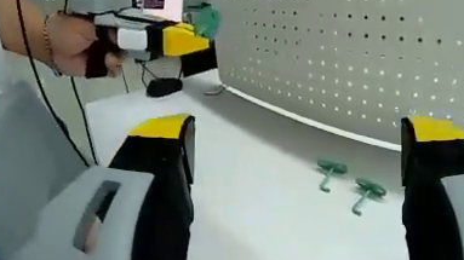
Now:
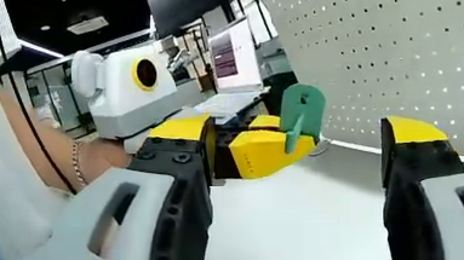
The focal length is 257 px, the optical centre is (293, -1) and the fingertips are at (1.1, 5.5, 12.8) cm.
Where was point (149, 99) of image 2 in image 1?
out of view
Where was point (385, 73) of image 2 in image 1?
[293, 51]
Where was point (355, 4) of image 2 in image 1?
out of view
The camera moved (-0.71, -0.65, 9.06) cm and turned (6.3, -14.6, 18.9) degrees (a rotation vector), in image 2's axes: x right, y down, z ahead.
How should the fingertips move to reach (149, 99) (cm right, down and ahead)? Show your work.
In image 1: out of view, so can't triangulate
Depth ≈ 15.2 cm
Right of the camera ≈ -10.2 cm
Down from the camera ≈ 7.2 cm
From the fingertips = (right, down, depth) − fingertips = (-10.2, 7.2, 15.2) − (1.1, 5.5, 12.8) = (-11.3, 1.7, 2.4) cm
Between the fingers? no
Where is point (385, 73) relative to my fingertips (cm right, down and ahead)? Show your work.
In image 1: (293, 51)
Lens distortion: too large to triangulate
Depth ≈ 33.6 cm
Right of the camera ≈ 13.0 cm
Down from the camera ≈ 10.4 cm
From the fingertips = (right, down, depth) − fingertips = (13.0, 10.4, 33.6) − (1.1, 5.5, 12.8) = (11.9, 4.9, 20.8) cm
Between the fingers? no
